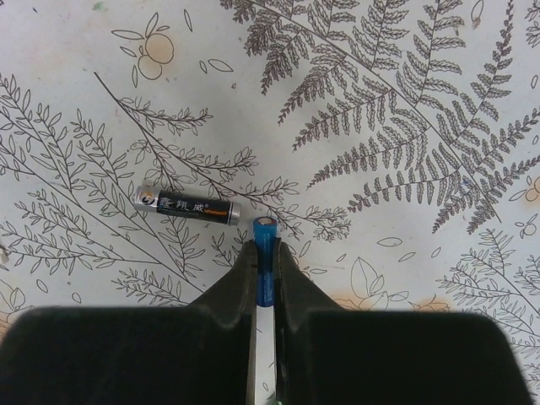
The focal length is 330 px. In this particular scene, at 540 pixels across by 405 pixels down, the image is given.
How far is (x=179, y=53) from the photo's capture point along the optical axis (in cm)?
11.9

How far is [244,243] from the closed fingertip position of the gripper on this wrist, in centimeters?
1.4

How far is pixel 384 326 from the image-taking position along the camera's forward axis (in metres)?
0.033

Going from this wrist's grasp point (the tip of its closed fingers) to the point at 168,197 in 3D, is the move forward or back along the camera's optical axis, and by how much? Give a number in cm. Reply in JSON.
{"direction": "back", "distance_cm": 1.8}

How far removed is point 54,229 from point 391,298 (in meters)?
0.163

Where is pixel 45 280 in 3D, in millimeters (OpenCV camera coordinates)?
(-102, 34, 149)

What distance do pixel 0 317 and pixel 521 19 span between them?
0.257 metres

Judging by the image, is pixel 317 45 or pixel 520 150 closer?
pixel 317 45

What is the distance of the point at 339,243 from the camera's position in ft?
0.514

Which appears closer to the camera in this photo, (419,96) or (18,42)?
(18,42)

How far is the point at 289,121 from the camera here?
132mm

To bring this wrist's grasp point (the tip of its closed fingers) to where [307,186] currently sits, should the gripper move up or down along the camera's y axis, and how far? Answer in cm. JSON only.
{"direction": "up", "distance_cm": 2.7}

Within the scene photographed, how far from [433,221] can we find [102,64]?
0.155 metres

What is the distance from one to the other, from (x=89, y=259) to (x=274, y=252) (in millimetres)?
85

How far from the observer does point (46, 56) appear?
11.5 cm

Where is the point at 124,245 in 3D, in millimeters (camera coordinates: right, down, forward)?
(-65, 17, 146)

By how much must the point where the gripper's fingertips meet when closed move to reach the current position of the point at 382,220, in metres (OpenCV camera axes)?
(0.054, -0.012, 0.005)

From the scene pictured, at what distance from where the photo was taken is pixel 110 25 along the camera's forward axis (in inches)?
4.46

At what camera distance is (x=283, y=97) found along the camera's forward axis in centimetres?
12.8

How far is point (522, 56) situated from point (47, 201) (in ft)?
0.659

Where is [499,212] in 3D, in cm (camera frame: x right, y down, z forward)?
(11.1, 0.3, 15.9)

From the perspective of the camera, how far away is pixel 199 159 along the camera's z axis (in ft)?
0.442

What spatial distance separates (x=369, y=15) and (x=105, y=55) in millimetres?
96

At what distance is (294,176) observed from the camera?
14.1 centimetres
